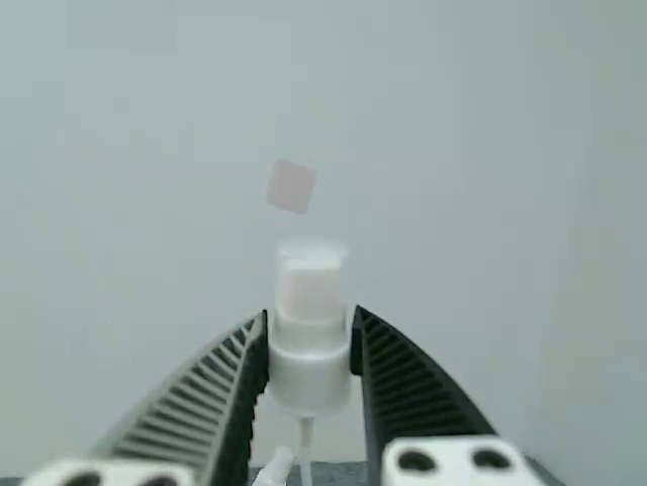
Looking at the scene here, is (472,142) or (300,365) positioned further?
(472,142)

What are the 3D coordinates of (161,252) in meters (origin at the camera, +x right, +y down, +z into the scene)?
(-0.210, 0.005, 0.595)

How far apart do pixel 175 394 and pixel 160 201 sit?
52.6 centimetres

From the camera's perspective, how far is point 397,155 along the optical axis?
2.096ft

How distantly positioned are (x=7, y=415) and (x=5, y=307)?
14.7 centimetres

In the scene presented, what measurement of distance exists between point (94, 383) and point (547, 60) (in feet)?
2.548

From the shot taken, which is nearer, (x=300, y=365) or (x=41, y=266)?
(x=300, y=365)

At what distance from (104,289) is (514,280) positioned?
0.608 metres

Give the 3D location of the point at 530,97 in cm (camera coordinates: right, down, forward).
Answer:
(30.4, -22.1, 67.1)

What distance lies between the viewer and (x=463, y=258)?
70.6 cm

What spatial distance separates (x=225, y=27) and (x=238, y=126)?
0.380ft

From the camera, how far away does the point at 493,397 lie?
776 mm

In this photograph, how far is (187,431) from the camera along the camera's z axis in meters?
0.082

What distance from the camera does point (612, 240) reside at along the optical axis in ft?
2.315

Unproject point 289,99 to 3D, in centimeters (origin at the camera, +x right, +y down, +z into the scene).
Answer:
(-4.3, -19.0, 58.4)

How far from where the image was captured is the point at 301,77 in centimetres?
58.4

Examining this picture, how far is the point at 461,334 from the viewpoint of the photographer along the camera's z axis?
735 millimetres

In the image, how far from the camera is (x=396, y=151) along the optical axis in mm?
637

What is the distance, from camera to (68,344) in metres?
0.593

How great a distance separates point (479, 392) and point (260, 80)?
59.9 centimetres
